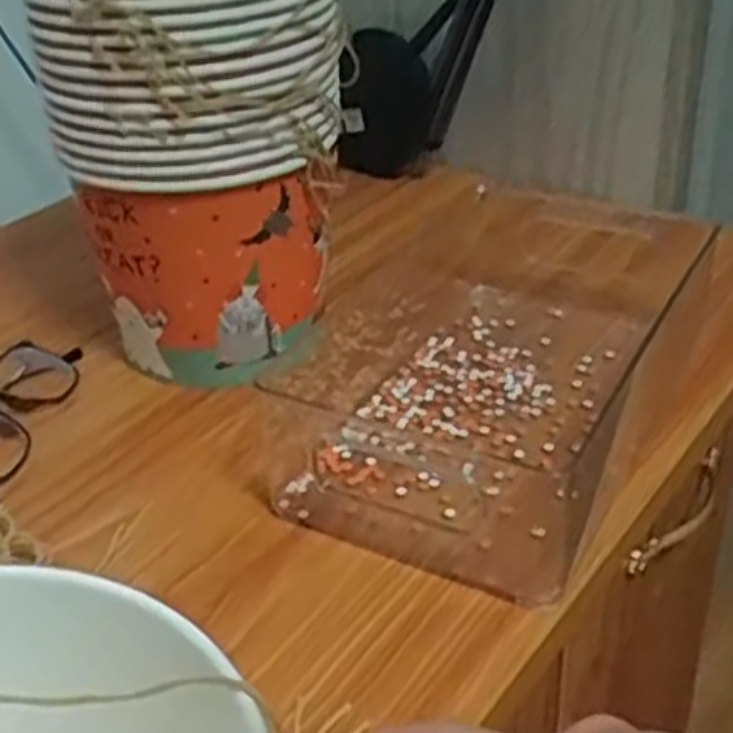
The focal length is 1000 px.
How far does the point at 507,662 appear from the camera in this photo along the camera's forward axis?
422 mm

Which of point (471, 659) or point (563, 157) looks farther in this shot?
point (563, 157)

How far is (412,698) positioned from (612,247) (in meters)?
0.303

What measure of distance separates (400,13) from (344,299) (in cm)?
30.3

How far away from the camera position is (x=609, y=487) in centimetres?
49.4

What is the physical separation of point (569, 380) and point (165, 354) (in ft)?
0.759

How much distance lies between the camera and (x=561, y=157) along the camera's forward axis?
82.4 cm

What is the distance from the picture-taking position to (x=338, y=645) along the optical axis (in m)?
0.448

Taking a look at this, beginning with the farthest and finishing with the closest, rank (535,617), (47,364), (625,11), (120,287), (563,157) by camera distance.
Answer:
(563,157), (625,11), (47,364), (120,287), (535,617)

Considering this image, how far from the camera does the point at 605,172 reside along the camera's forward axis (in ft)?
2.656

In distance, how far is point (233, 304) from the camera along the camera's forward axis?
0.554 metres

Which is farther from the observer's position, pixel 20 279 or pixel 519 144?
pixel 519 144

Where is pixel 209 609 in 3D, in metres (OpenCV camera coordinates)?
(-0.072, 0.112, 0.459)

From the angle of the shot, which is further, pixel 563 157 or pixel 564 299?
pixel 563 157

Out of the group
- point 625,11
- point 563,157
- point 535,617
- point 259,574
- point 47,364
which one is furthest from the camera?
point 563,157

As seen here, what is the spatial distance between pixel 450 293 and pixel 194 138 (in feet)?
0.731

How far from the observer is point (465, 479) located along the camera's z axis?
51.0cm

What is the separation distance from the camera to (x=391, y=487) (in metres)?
0.495

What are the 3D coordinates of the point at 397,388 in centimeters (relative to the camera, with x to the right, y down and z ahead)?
(1.7, 1.2, 56.8)

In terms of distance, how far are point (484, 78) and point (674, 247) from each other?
34.4 centimetres

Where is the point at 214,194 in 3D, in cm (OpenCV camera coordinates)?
(-7.8, -8.9, 50.9)

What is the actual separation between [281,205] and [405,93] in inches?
12.33

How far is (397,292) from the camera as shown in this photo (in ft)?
2.140
